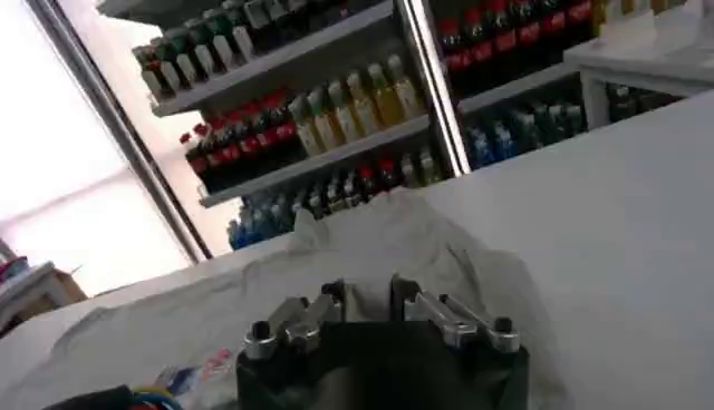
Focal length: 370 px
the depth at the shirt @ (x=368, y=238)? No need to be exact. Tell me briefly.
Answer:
44 cm, roughly.
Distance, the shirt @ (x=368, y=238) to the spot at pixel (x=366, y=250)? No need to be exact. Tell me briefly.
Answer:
Somewhere around 2 cm.
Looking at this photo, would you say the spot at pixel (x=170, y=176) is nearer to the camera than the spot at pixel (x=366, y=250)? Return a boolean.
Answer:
false
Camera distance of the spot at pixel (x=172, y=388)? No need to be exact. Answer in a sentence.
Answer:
It's 32 cm away.
